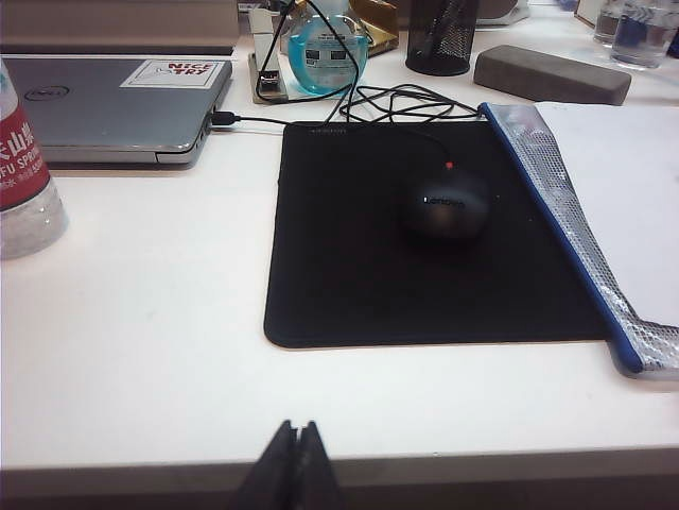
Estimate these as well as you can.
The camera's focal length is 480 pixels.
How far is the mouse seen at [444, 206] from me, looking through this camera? 321 millimetres
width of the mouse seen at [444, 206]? 60 millimetres
